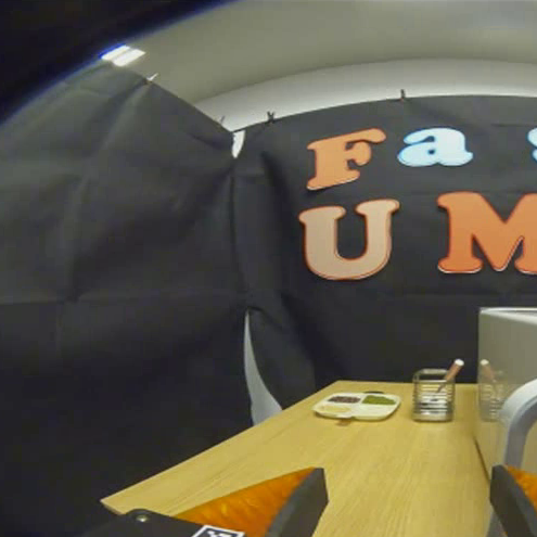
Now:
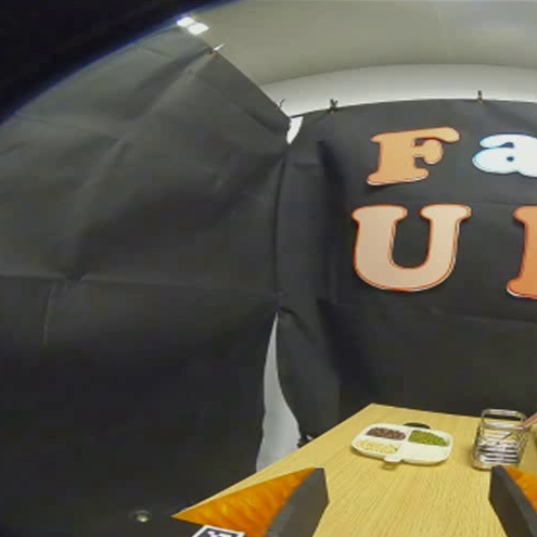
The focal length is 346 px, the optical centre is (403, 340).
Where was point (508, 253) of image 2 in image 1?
[436, 236]
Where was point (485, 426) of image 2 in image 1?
[420, 384]
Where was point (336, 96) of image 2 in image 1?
[273, 107]
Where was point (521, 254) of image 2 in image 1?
[447, 236]
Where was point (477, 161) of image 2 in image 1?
[402, 157]
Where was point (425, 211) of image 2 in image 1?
[360, 207]
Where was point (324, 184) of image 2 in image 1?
[271, 192]
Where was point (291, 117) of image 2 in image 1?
[234, 132]
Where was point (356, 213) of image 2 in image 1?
[301, 215]
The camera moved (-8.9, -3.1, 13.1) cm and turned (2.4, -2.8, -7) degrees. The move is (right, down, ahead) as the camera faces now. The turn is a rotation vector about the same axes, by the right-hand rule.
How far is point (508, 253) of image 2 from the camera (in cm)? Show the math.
Same point in image 1: (436, 236)
Lens distortion: too large to triangulate
Estimated depth ~ 86.0 cm
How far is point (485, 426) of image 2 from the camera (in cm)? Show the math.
Same point in image 1: (420, 384)
Lens distortion: too large to triangulate
Estimated depth ~ 56.3 cm
